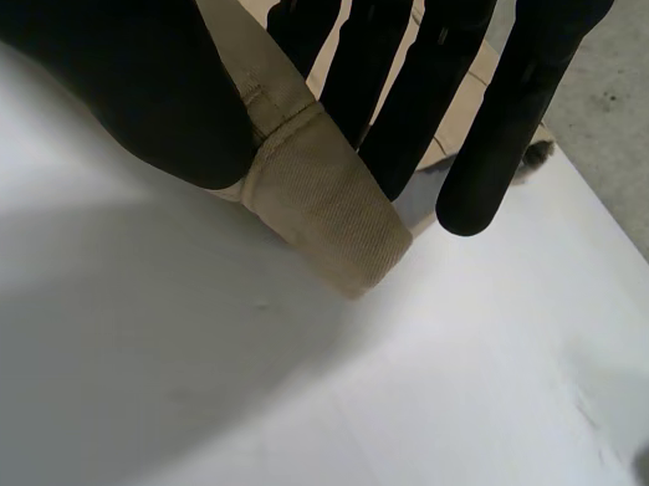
(1) between the spot at [59, 136] and the spot at [599, 142] which is further from camera
Return JSON.
Solution: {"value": "spot at [599, 142]"}
(2) between the spot at [112, 458] and the spot at [386, 356] which is further from camera
Return JSON.
Solution: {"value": "spot at [386, 356]"}
(3) between the spot at [478, 290] and the spot at [627, 52] which is further from camera
Return JSON.
Solution: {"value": "spot at [627, 52]"}
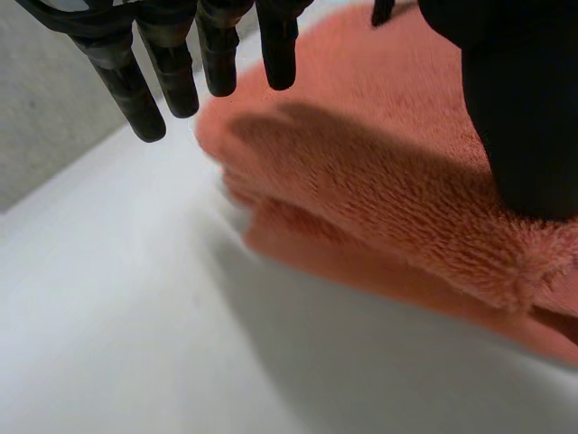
(4) between the spot at [97, 131] and the spot at [70, 208] which is further from camera
Return JSON.
Solution: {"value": "spot at [97, 131]"}
(5) between the spot at [35, 161] and the spot at [88, 186] which is further from camera
Return JSON.
Solution: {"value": "spot at [35, 161]"}
(6) between the spot at [60, 162] and the spot at [73, 206] which is further from camera
Return JSON.
Solution: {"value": "spot at [60, 162]"}
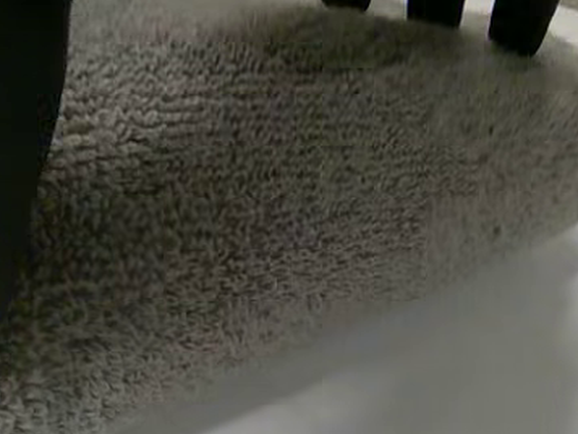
(7) between the spot at [520, 271] and the spot at [360, 211] which is further from camera
Return JSON.
Solution: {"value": "spot at [520, 271]"}
